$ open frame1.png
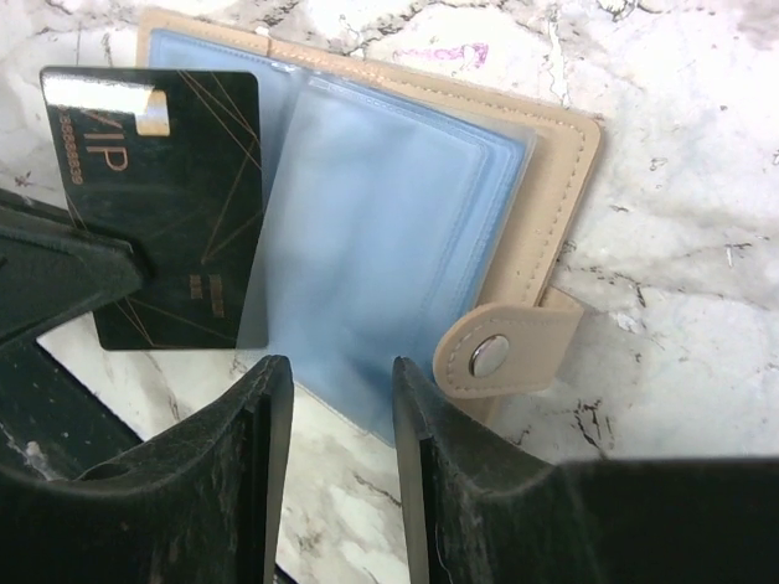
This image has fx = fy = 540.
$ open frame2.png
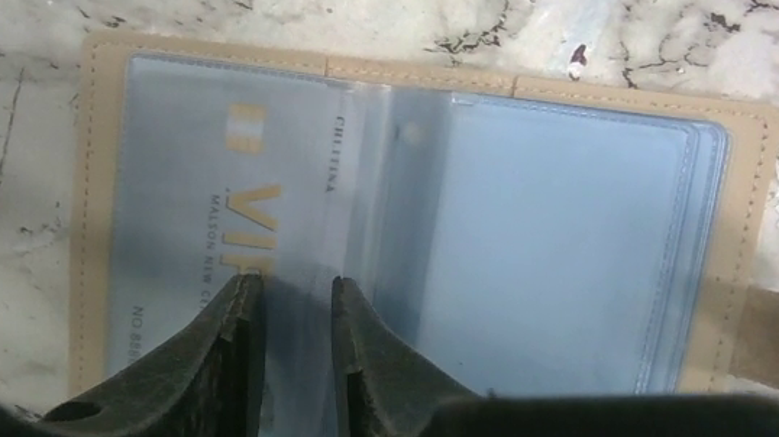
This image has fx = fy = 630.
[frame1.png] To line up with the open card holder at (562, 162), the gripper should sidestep right.
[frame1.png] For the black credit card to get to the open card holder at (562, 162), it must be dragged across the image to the right.
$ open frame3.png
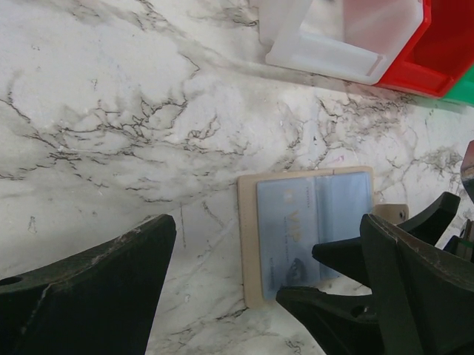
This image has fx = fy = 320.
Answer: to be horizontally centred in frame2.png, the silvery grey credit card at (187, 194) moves right.
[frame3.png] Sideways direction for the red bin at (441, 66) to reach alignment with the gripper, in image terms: left.
